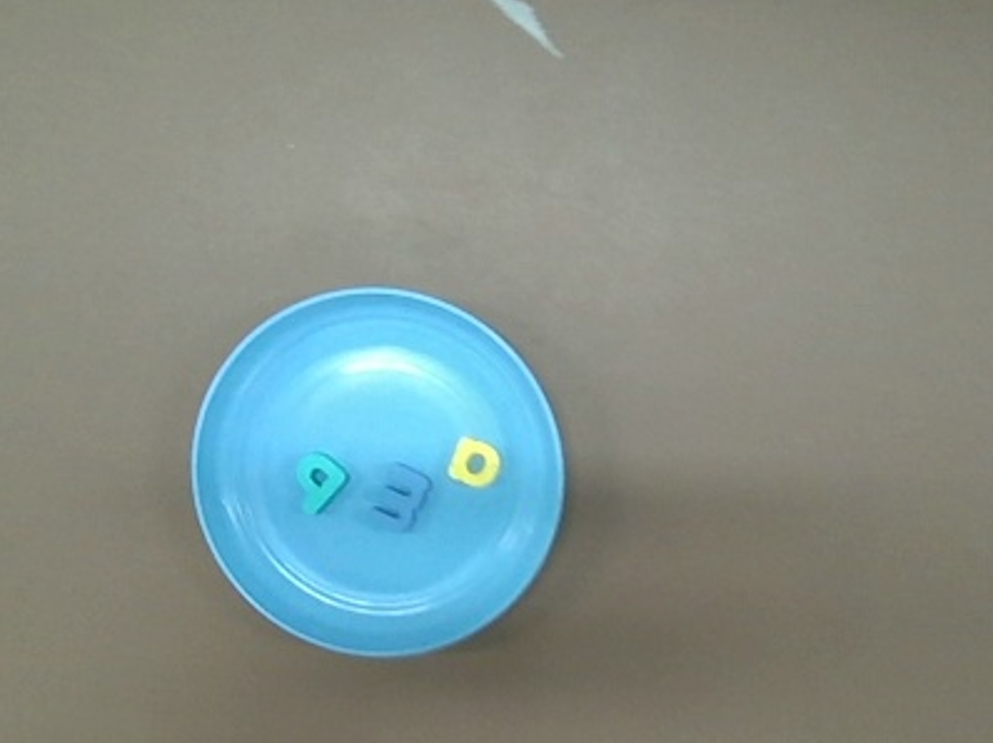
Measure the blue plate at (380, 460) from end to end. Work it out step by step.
Real span ≈ 19.6 cm
Opposite edges: (193, 472), (562, 472)
Apparent span = 562 − 193 = 369 px
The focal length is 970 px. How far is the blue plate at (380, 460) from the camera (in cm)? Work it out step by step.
Depth = focal length × real span ÷ apparent span = 970 × 19.6 ÷ 369 = 51.5 cm
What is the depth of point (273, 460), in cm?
52.9
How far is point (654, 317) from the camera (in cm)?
51.5
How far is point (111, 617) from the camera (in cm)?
55.5
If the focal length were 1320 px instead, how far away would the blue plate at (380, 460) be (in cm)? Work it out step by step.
Depth = focal length × real span ÷ apparent span = 1320 × 19.6 ÷ 369 = 70.1 cm
